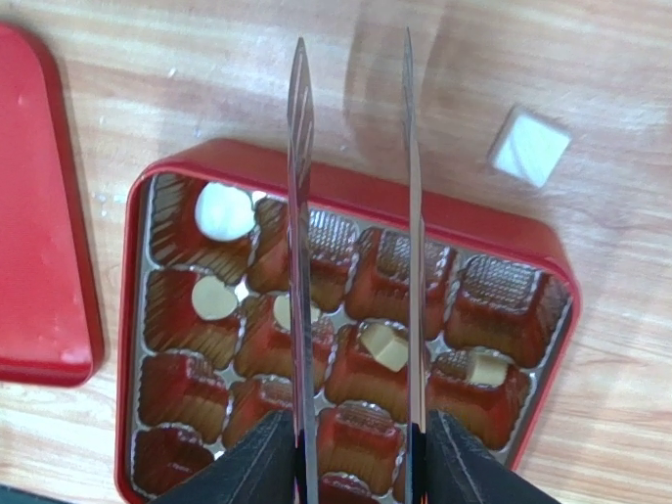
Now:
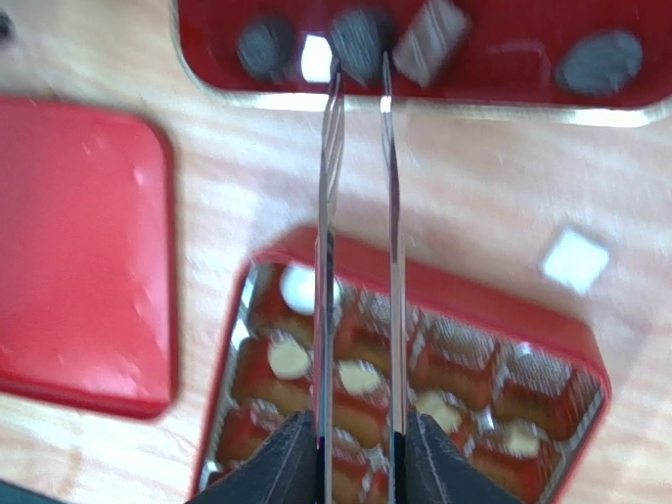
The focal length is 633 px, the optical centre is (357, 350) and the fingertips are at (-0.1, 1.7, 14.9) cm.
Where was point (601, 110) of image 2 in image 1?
out of view
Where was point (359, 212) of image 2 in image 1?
[277, 117]
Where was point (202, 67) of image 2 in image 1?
out of view
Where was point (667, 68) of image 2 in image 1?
out of view
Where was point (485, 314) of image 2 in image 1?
[434, 225]
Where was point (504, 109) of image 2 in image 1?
out of view
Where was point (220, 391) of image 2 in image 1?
[133, 339]
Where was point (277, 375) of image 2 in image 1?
[203, 318]
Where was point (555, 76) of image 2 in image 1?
out of view
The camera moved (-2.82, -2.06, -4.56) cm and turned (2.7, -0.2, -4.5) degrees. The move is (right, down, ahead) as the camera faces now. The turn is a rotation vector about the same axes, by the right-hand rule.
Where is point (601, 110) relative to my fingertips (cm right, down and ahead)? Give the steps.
In image 1: out of view, so can't triangulate
Depth ≈ 27.4 cm
Right of the camera = (x - centre x) * depth / focal length = (601 - 357) * 27.4 / 633 = 10.6 cm
Down from the camera = (y - centre y) * depth / focal length = (110 - 350) * 27.4 / 633 = -10.4 cm
Offset = (right, down, depth) - fingertips = (10.6, -10.4, 27.4) - (-0.1, 1.7, 14.9) = (10.7, -12.1, 12.5) cm
Would closing now pinch that exact spot? no
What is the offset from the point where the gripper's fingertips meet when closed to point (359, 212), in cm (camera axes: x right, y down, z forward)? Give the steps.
In image 1: (277, 117)
Lens distortion: small
Corrected for the turn = (277, 117) rotated by (-2.7, 0.2, 4.5) degrees = (298, 145)
Disparity in y = 145 - 212 = -67 px
Pixels from centre = 145 - 350 = -205 px
Depth = (focal length * move down - pixels from centre * move ahead) / disparity = (633 * (-2.06) - (-205) * (-4.56)) / (-67) = (-1303.98 - 934.8) / (-67) = -2238.78 / (-67) = 33.4 cm
Right of the camera = (x - centre x) * depth / focal length = (359 - 357) * 33.4 / 633 = 0.1 cm
Down from the camera = (y - centre y) * depth / focal length = (212 - 350) * 33.4 / 633 = -7.3 cm
Offset = (right, down, depth) - fingertips = (0.1, -7.3, 33.4) - (-0.1, 1.7, 14.9) = (0.2, -9.0, 18.5) cm
Would closing now pinch that exact spot? no
